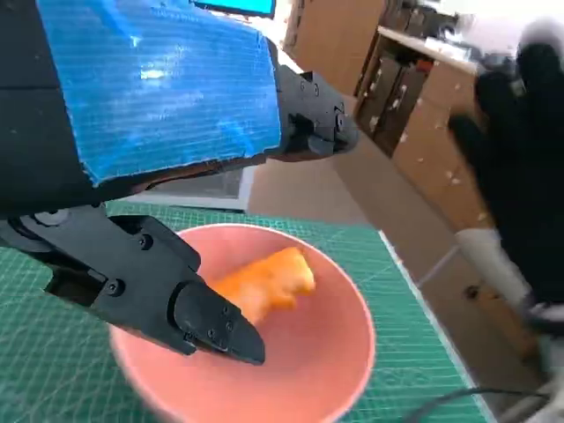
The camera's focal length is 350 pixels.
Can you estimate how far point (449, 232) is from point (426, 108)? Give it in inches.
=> 35.0 in
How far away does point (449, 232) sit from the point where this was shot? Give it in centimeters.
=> 199.7 cm
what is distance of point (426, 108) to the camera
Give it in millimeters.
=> 2337 mm
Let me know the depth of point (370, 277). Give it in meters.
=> 0.471 m
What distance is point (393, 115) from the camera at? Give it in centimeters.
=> 276.3 cm
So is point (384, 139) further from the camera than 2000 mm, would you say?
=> Yes
